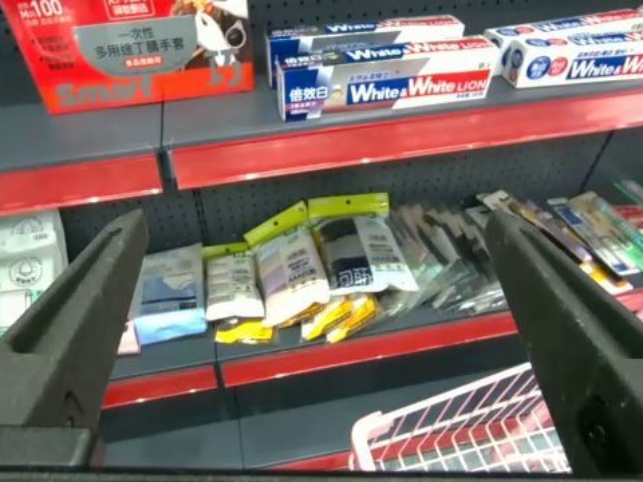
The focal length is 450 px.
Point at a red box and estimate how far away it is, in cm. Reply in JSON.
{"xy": [115, 52], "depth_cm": 47.2}
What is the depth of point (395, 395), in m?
1.075
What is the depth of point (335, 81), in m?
0.442
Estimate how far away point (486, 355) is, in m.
1.120
